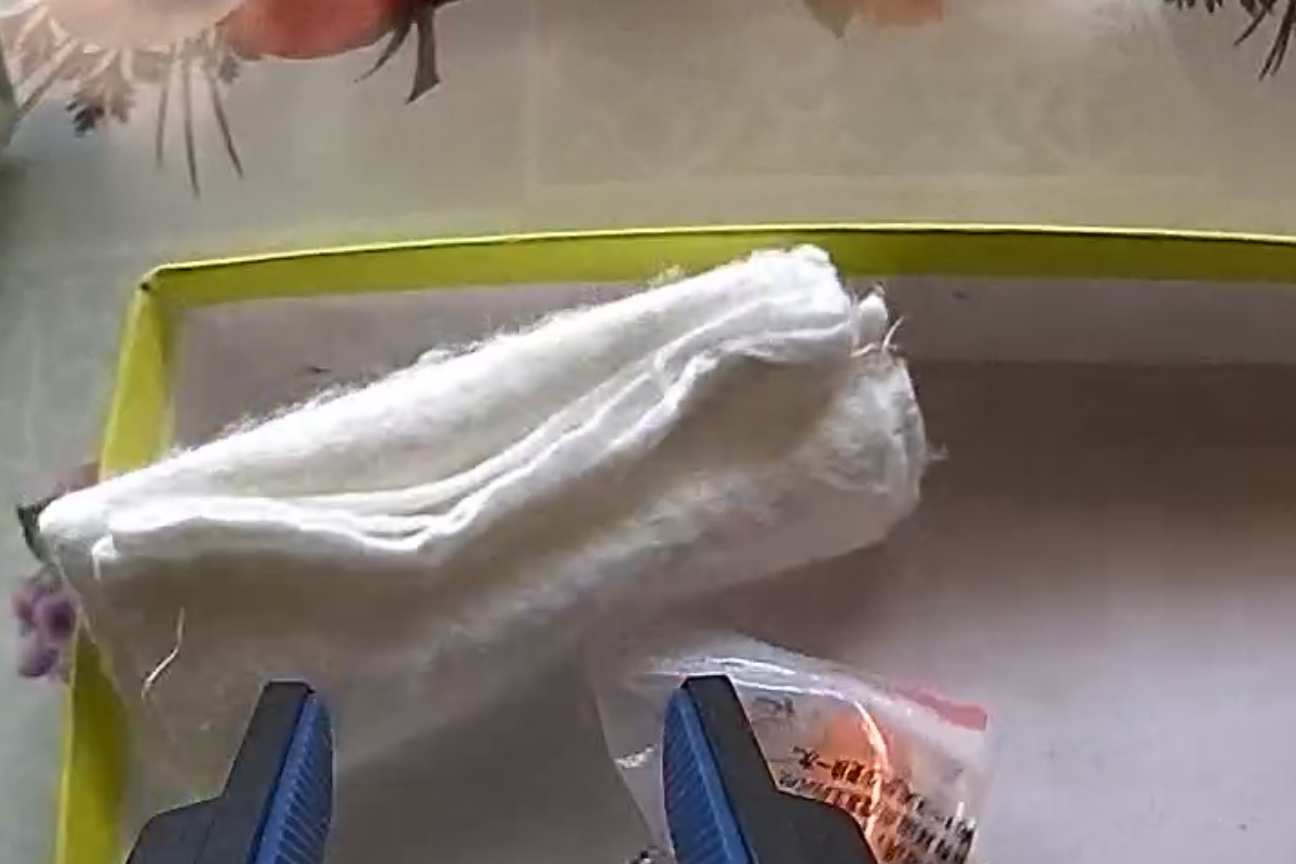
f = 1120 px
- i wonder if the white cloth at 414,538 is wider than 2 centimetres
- yes
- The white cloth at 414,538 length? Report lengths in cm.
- ~10.2 centimetres
